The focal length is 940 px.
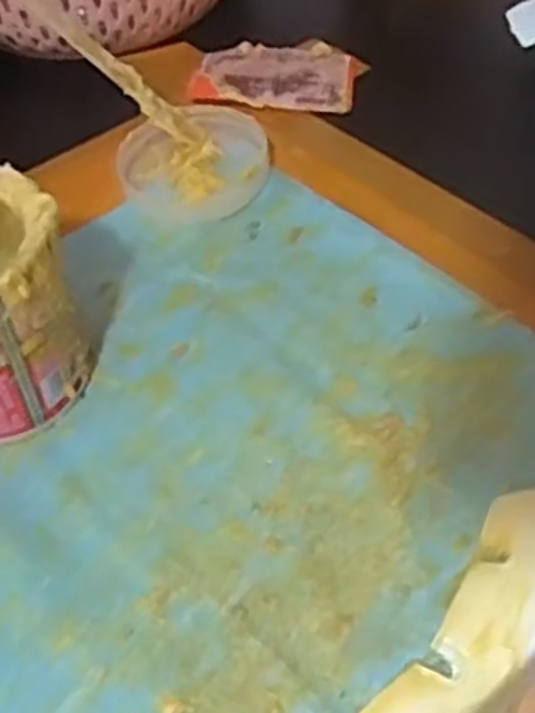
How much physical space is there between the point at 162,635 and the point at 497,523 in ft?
0.349

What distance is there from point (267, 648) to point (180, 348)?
11.9cm

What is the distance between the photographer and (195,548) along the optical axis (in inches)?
11.79

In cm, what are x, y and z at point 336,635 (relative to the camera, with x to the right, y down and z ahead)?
(2.0, 8.0, 27.9)

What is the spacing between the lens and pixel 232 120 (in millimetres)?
430

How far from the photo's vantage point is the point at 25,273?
28.6cm

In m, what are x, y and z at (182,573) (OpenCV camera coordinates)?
(-0.026, 0.066, 0.293)

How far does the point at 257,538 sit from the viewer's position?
301mm

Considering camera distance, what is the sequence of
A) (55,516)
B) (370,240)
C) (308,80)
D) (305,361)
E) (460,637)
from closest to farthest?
(460,637)
(55,516)
(305,361)
(370,240)
(308,80)

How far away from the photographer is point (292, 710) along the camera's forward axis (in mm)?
266

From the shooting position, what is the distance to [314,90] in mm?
451

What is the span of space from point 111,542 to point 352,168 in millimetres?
201

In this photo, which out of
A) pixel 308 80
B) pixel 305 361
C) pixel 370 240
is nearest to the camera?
pixel 305 361

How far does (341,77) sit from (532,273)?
15.1 cm

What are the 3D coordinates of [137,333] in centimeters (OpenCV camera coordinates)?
(-4.9, -0.9, 35.7)

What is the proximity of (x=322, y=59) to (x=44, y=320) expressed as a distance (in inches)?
9.20

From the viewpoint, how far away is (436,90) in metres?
0.489

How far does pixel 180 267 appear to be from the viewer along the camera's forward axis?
0.380 metres

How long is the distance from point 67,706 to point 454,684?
107 mm

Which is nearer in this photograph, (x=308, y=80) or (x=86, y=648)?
(x=86, y=648)

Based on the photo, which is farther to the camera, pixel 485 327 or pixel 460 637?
pixel 485 327

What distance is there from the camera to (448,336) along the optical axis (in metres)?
0.351

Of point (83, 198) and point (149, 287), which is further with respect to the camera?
point (83, 198)
